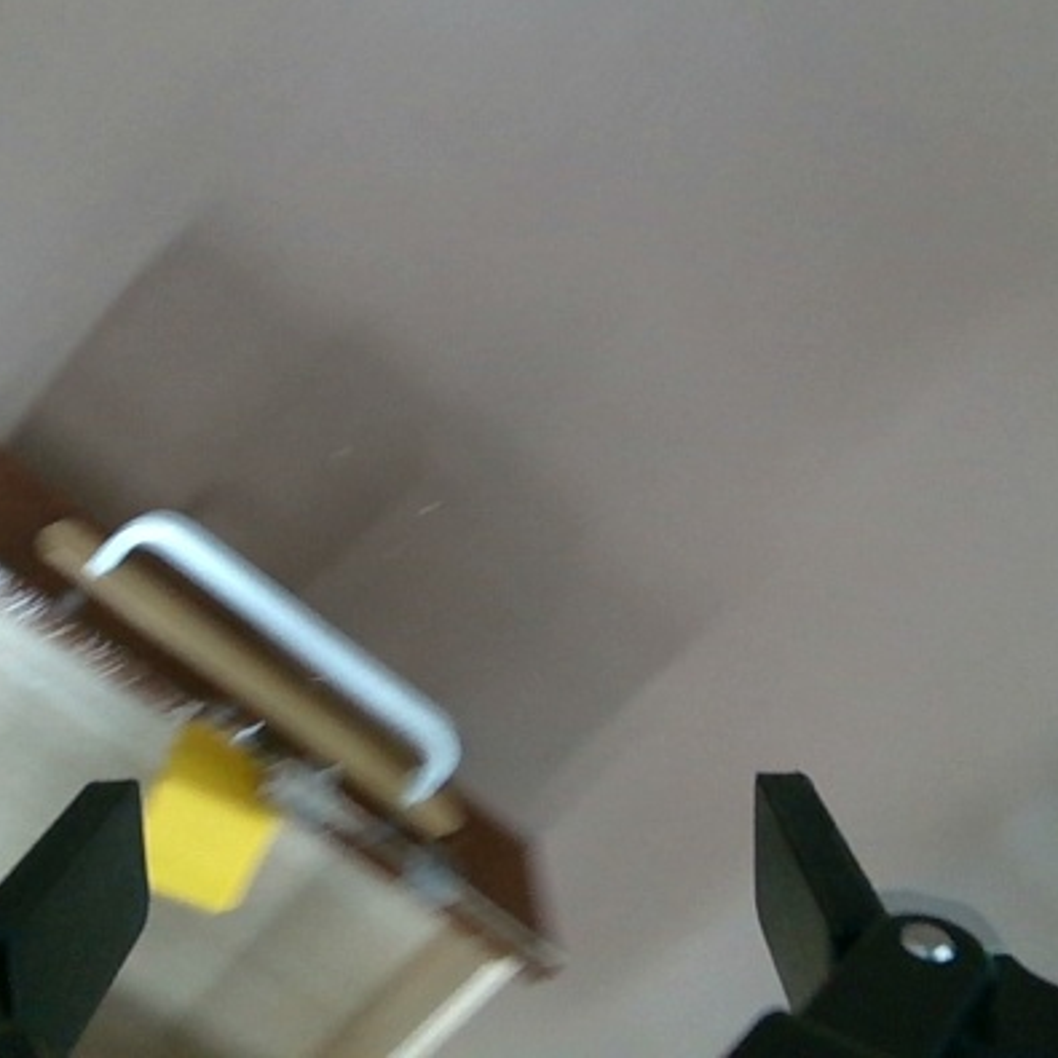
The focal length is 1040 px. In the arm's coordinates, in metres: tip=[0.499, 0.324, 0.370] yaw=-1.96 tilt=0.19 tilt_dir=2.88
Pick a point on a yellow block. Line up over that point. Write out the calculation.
Yellow block: pixel (207, 818)
Going straight down, the gripper lands at: (473, 316)
Error right in the image ~ -0.102 m
Error up in the image ~ -0.153 m
Image right, in the arm's axes = (cos(yaw), sin(yaw)) = (cos(-1.96), sin(-1.96)) = (-0.379, -0.925)
Image up, in the arm's axes = (-sin(yaw), cos(yaw)) = (0.925, -0.379)
Move = error right * image right + error up * image up = -0.102 * (-0.379, -0.925) + (-0.153) * (0.925, -0.379) = (-0.103, 0.152) m
Target = tip + move = (0.499, 0.324) + (-0.103, 0.152) = (0.396, 0.476) m
Distance to move = sqrt((-0.103)**2 + 0.152**2) = 0.184 m
Lined up to begin with (within 0.02 m)? 0.184 >= 0.02, so no
